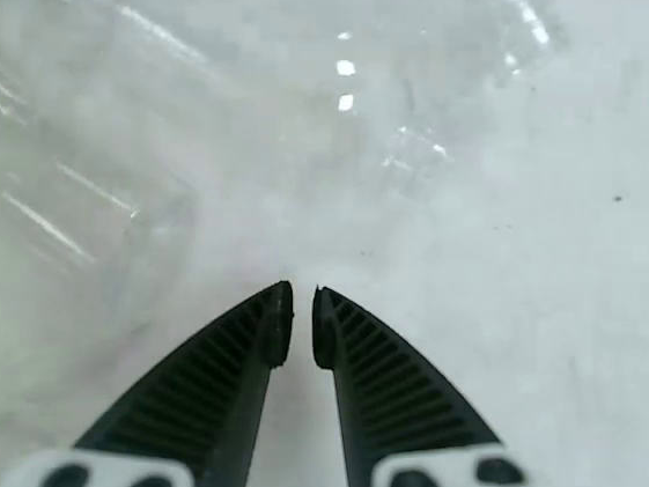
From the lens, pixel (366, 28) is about 172 mm away.
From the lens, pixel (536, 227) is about 160 mm away.
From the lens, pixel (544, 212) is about 160 mm away.
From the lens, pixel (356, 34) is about 173 mm away.
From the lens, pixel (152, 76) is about 174 mm away.
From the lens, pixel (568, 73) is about 165 mm away.
